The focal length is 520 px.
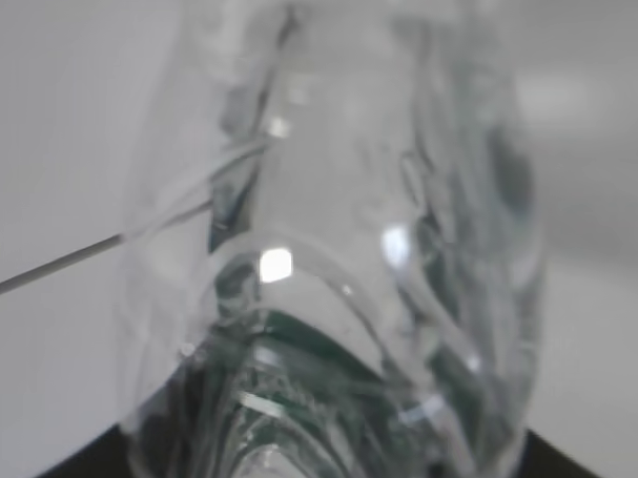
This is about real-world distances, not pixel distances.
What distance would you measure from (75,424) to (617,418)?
362 millimetres

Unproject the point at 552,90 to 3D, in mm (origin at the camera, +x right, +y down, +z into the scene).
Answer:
(95, -60, 212)

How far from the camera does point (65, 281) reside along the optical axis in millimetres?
375

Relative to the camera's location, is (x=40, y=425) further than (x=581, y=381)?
Yes

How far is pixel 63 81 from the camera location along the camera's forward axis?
34.9 centimetres

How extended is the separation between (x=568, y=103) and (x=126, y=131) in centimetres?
29.5

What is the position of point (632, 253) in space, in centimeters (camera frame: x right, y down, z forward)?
(12.8, 0.6, 21.5)

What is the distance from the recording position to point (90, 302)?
15.28 inches

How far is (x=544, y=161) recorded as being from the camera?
0.23 metres

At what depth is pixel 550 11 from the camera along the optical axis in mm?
199

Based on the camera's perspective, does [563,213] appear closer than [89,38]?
Yes

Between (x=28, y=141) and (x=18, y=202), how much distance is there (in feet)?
0.14

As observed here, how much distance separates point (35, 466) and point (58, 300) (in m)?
0.13

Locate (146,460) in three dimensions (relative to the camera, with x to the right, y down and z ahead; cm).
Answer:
(-2.3, 3.0, 7.1)

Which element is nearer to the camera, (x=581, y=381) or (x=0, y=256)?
(x=581, y=381)

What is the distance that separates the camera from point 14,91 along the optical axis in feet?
1.09

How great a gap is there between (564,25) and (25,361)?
0.39 metres

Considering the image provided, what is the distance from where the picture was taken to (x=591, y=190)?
0.22 meters

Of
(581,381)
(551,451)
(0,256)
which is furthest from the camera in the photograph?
(0,256)

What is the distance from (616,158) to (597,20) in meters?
0.05

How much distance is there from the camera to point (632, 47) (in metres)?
0.18

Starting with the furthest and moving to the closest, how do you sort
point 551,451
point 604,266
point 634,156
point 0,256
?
point 0,256 → point 604,266 → point 634,156 → point 551,451

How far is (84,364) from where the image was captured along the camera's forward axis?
0.40 meters
